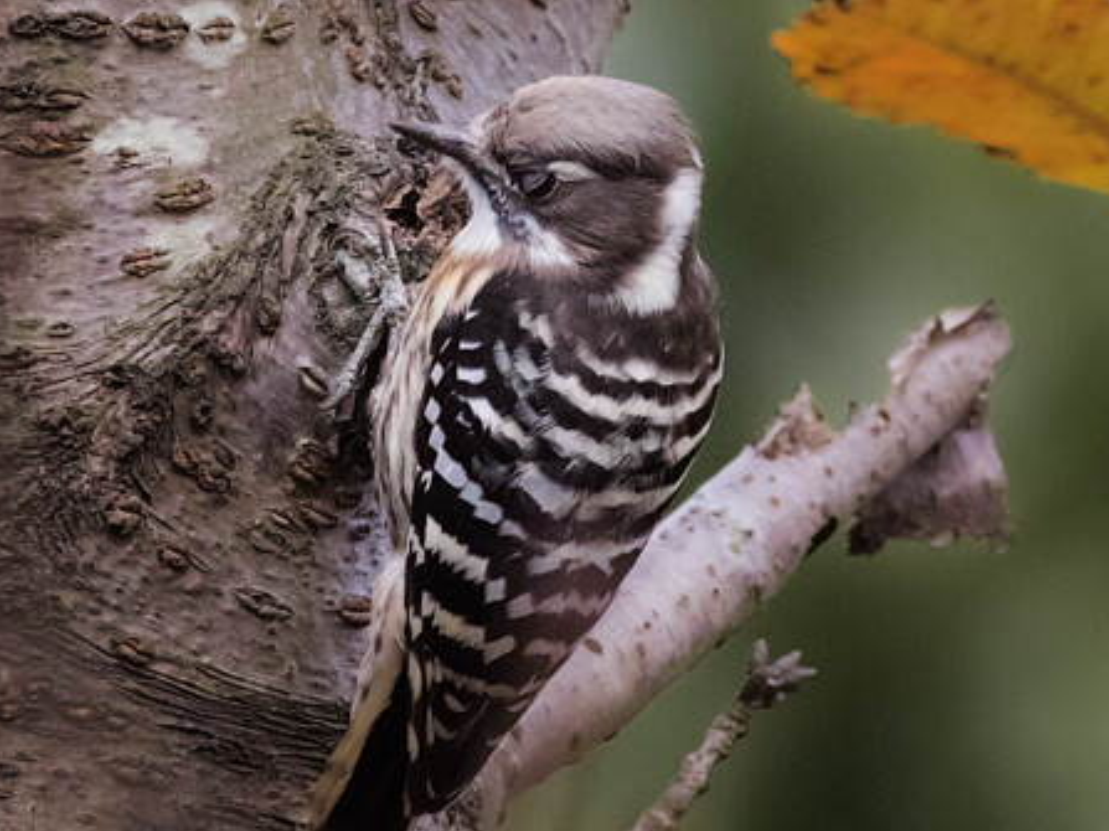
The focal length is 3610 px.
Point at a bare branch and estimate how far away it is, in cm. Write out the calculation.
Pixel: (750, 542)
Endpoints: (489, 775), (993, 313)
Size in pixels = √((993 − 489)² + (775 − 313)²) = 684 px
Real size ≈ 9.9 cm
Depth = focal length × real size ÷ size in pixels = 3610 × 9.9 ÷ 684 = 52.2 cm
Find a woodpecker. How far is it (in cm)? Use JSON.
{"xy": [524, 442], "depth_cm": 57.9}
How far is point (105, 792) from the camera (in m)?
0.420
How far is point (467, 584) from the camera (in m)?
0.544
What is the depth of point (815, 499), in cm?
52.9
